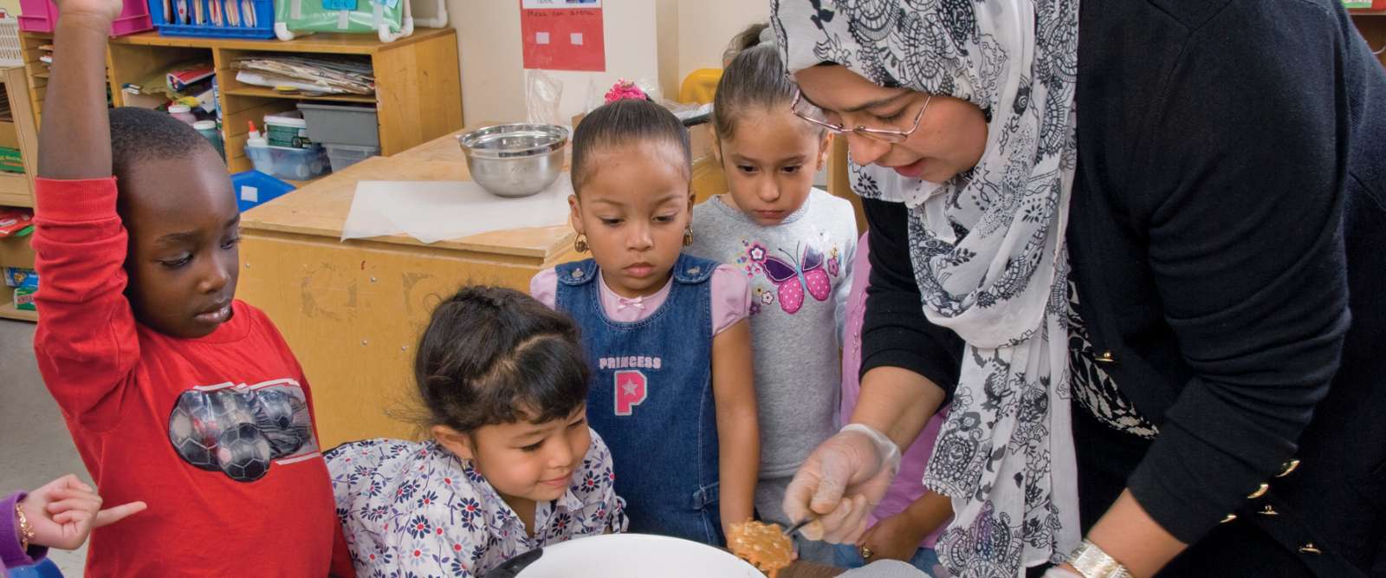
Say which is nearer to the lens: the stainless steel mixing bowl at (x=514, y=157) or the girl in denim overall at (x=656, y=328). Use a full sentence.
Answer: Between the stainless steel mixing bowl at (x=514, y=157) and the girl in denim overall at (x=656, y=328), the one more in the foreground is the girl in denim overall.
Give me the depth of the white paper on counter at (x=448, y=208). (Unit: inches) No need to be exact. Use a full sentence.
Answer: From the lens, the white paper on counter at (x=448, y=208) is about 86in away.
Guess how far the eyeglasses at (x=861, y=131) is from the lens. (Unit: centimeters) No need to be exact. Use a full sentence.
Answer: Along the camera's viewing axis, the eyeglasses at (x=861, y=131) is 126cm out.
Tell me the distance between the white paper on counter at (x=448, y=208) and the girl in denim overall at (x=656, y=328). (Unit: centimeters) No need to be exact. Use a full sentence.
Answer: The distance separating the white paper on counter at (x=448, y=208) and the girl in denim overall at (x=656, y=328) is roughly 67cm.
